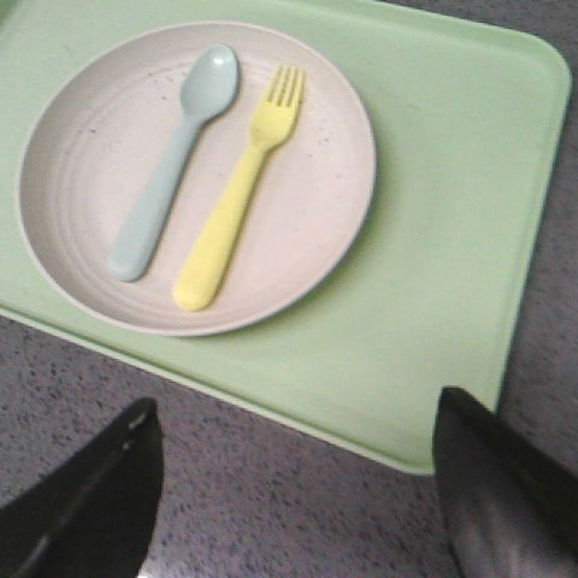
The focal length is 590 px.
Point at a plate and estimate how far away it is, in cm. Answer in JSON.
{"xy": [96, 141], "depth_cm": 36.3}
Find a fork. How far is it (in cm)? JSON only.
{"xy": [204, 270], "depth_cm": 31.6}
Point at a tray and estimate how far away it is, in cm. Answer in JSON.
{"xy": [412, 318], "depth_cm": 30.6}
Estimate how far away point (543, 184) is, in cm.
32.0
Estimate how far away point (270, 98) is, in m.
0.363
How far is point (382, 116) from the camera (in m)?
0.357
